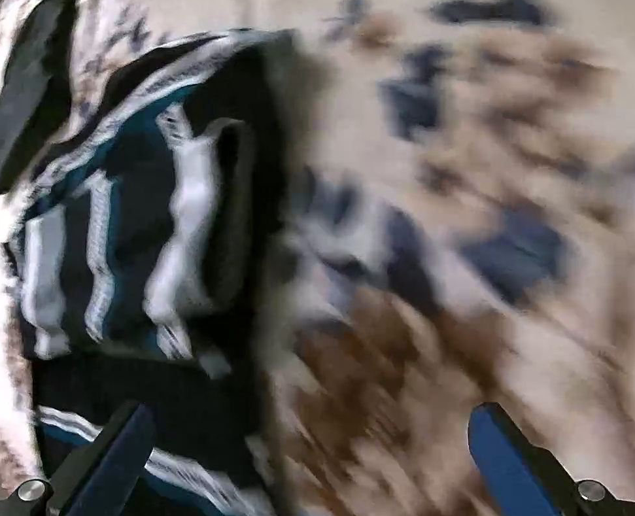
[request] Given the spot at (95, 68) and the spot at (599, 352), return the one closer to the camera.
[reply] It's the spot at (599, 352).
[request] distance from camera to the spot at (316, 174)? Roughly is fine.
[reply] That's 226 mm.
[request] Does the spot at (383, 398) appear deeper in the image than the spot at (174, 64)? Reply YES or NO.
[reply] NO.
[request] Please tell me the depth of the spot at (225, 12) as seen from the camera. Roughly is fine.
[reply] That's 270 mm.
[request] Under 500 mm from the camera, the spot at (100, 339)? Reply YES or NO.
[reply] YES.
